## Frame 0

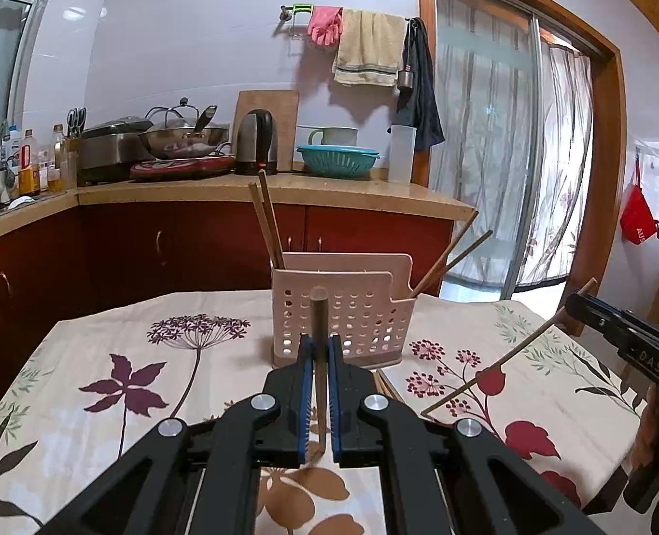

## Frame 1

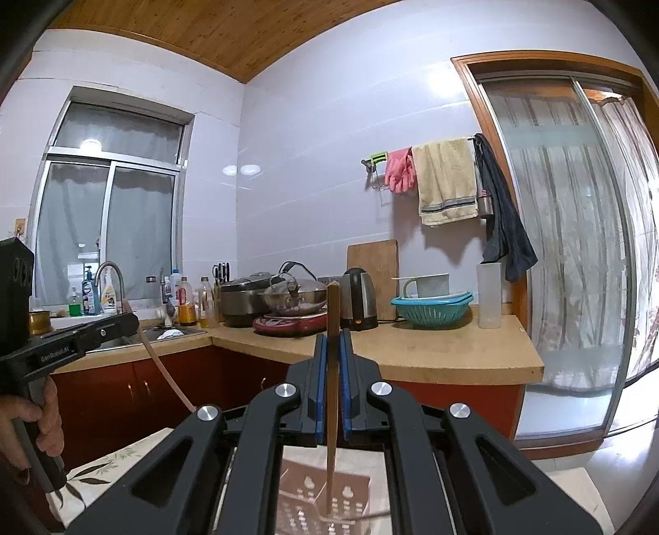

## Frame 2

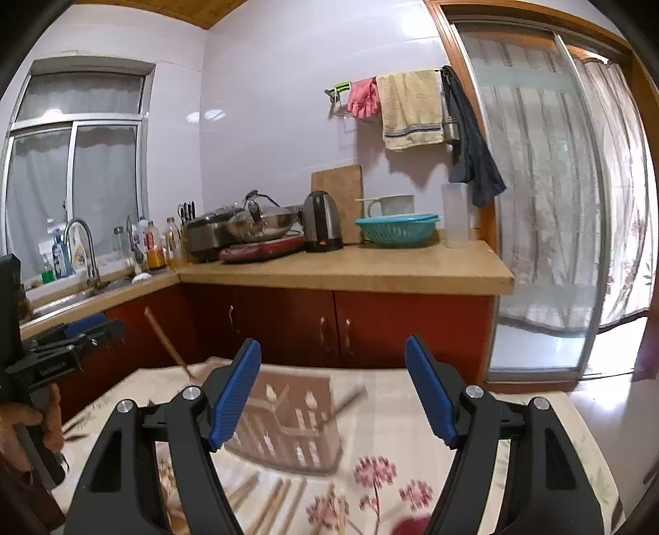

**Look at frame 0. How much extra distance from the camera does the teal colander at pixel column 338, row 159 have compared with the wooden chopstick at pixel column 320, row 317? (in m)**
0.817 meters

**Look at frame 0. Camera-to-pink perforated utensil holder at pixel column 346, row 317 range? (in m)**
0.352 meters

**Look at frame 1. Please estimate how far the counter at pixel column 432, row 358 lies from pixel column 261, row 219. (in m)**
1.418 meters

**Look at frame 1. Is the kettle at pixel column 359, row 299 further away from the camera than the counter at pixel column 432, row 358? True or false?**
True

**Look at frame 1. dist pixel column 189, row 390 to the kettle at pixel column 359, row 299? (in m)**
0.794 meters

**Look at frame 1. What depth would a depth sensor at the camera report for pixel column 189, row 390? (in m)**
0.847 meters

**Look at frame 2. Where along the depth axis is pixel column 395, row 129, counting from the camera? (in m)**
0.876 meters

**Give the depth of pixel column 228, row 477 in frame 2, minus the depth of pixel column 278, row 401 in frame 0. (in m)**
0.177 meters

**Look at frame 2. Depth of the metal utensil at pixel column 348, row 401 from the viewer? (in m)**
0.423 meters

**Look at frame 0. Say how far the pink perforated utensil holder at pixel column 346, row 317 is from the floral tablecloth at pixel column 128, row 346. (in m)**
0.329 meters

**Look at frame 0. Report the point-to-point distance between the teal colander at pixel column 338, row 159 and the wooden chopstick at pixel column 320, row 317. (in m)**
0.898 meters

